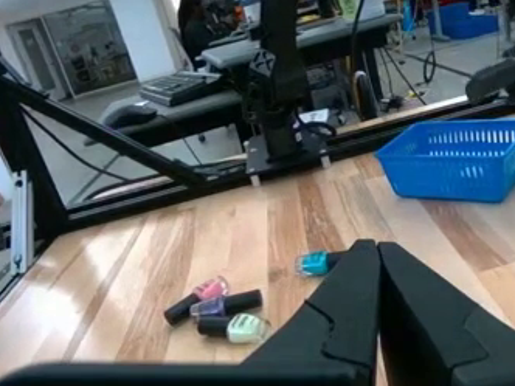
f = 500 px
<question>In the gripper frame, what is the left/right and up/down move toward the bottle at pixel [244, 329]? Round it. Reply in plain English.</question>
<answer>The alignment correction needed for the bottle at pixel [244, 329] in gripper coordinates is 3 inches left and 8 inches down.</answer>
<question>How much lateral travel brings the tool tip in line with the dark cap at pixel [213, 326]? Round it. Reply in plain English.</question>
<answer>4 inches left to line up with the dark cap at pixel [213, 326].</answer>
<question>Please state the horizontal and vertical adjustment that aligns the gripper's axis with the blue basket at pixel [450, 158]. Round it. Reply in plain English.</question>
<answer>To line the gripper up with the blue basket at pixel [450, 158] in its own frame, it should move 4 inches right and 4 inches down.</answer>
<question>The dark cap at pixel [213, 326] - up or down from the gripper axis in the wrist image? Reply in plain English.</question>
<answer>Move the hand down.</answer>
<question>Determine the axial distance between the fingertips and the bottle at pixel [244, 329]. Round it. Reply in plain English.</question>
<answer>Estimated 9 inches.</answer>
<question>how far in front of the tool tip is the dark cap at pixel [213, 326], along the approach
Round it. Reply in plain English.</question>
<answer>10 inches or so.</answer>
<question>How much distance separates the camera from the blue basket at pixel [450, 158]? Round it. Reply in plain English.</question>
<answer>It's about 20 inches away.</answer>
